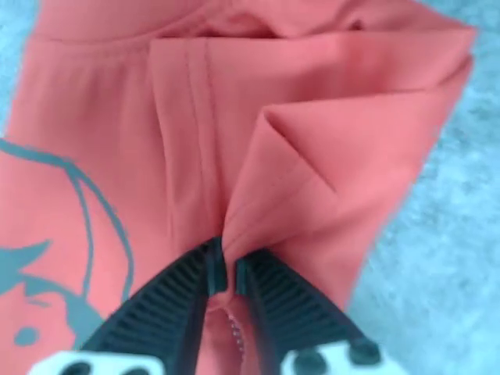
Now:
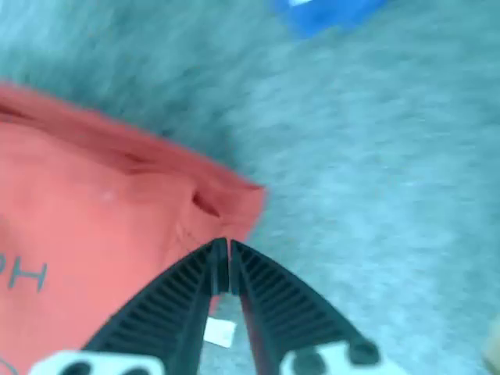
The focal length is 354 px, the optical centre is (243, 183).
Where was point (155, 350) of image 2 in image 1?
on the gripper
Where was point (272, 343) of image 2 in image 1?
on the gripper
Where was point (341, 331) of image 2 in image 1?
on the gripper
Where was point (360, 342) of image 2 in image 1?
on the gripper
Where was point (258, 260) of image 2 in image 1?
on the gripper
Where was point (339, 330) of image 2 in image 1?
on the gripper
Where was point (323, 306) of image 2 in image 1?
on the gripper
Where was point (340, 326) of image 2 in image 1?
on the gripper
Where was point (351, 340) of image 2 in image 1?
on the gripper
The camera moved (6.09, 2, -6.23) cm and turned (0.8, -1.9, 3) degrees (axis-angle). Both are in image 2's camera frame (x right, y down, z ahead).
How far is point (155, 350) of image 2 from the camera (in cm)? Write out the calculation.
Match in image 1: it moves with the camera, so can't triangulate
Depth ≈ 8.0 cm
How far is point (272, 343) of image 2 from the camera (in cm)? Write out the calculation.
Match in image 1: it moves with the camera, so can't triangulate
Depth ≈ 8.3 cm
